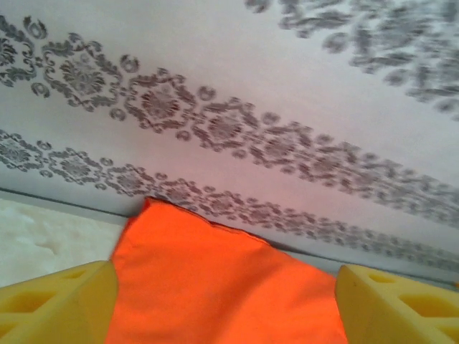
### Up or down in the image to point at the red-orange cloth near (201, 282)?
down

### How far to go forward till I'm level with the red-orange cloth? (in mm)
204

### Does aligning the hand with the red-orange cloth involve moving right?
nope

